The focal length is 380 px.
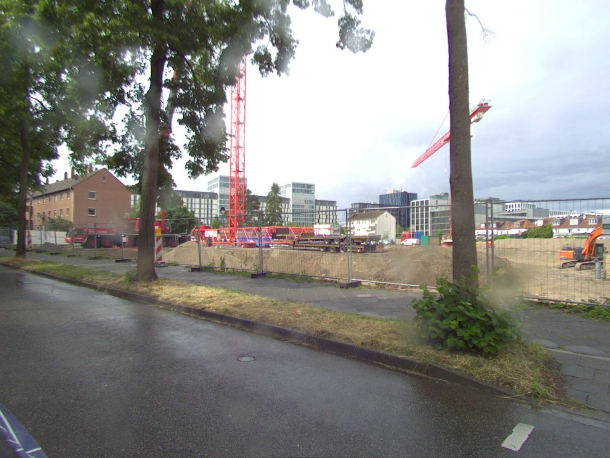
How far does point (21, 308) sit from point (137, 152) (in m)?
5.86

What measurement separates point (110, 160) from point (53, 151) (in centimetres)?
1358

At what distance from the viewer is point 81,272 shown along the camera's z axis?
13.9m

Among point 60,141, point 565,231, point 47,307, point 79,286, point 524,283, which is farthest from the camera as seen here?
point 524,283

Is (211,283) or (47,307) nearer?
(47,307)

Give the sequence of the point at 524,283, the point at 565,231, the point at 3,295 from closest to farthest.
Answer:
1. the point at 565,231
2. the point at 3,295
3. the point at 524,283

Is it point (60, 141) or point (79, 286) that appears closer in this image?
point (79, 286)

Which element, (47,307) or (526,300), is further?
(526,300)

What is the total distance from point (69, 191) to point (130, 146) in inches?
2361

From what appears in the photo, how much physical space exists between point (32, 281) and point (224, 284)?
7226 millimetres

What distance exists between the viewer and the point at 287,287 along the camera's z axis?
32.2 ft

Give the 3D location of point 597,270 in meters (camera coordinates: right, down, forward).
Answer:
(31.89, 4.39, 41.51)

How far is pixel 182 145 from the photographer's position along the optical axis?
502 inches

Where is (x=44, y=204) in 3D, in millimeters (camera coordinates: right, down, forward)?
(-50499, -4558, 73757)

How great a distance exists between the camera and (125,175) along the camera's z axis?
12064 millimetres

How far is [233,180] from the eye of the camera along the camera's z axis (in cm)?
7133

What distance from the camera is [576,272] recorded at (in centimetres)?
4344

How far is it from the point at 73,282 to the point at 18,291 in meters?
1.85

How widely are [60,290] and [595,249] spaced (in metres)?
54.7

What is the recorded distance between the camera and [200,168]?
466 inches

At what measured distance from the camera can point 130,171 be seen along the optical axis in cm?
1215

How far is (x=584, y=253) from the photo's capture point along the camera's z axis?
46.8 m

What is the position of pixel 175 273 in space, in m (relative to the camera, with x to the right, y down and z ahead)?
(-4.63, 1.56, 13.59)
